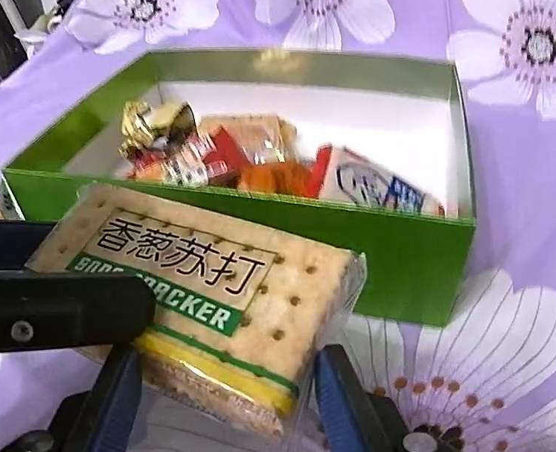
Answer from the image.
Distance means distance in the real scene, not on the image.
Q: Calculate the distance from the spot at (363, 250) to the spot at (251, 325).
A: 0.102 m
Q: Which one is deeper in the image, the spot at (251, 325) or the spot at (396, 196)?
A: the spot at (396, 196)
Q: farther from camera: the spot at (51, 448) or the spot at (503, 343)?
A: the spot at (503, 343)
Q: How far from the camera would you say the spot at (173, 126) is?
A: 0.323 m
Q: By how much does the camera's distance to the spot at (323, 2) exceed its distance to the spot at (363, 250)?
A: 0.349 m
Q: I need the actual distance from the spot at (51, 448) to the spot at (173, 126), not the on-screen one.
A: 0.281 m
